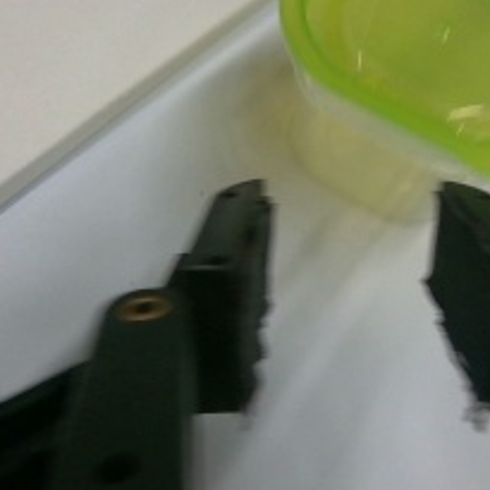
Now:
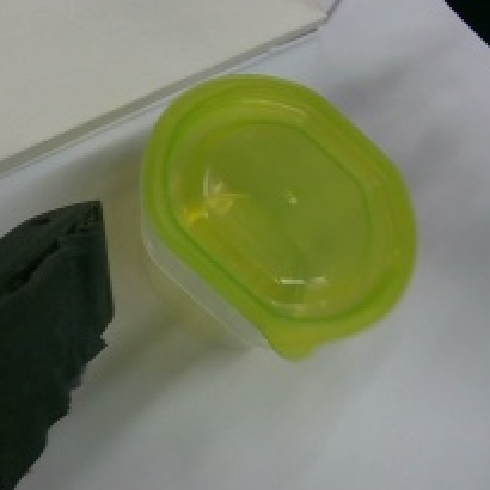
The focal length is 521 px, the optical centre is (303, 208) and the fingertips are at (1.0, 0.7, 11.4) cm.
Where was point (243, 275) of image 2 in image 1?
[417, 110]
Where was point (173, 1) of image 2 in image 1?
out of view
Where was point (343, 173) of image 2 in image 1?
[488, 3]
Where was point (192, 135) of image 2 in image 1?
out of view
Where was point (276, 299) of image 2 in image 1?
[461, 128]
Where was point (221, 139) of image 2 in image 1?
out of view
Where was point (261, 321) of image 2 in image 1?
[457, 147]
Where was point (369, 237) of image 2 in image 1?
out of view
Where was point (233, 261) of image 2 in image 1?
[401, 100]
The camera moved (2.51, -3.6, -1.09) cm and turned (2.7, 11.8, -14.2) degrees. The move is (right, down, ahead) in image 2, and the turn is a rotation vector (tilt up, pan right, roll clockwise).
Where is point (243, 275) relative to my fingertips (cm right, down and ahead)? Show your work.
Same point in image 1: (417, 110)
Lens distortion: small
Without the rotation = (417, 110) rotated by (-2.7, -11.8, 14.2) degrees = (325, 154)
Shift in y = 154 - 275 = -121 px
Pixels from centre = 154 - 208 = -54 px
Depth = (focal length × move down - pixels from centre × move ahead) / shift = (521 × (-3.6) - (-54) × (-1.09)) / (-121) = (-1875.6 - 58.86) / (-121) = -1934.46 / (-121) = 16.0 cm
Right of the camera = (x - centre x) × depth / focal length = (243 - 303) × 16.0 / 521 = -1.8 cm
Down from the camera = (y - centre y) × depth / focal length = (275 - 208) × 16.0 / 521 = 2.1 cm
Offset = (right, down, depth) - fingertips = (-1.8, 2.1, 16.0) - (1.0, 0.7, 11.4) = (-2.8, 1.4, 4.6) cm
Between the fingers? no
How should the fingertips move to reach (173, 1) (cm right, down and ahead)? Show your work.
Same point in image 1: out of view, so can't triangulate
Depth ≈ 27.5 cm
Right of the camera = (x - centre x) × depth / focal length = (173 - 303) × 27.5 / 521 = -6.9 cm
Down from the camera = (y - centre y) × depth / focal length = (1 - 208) × 27.5 / 521 = -10.9 cm
Offset = (right, down, depth) - fingertips = (-6.9, -10.9, 27.5) - (1.0, 0.7, 11.4) = (-7.9, -11.6, 16.1) cm
Between the fingers? no
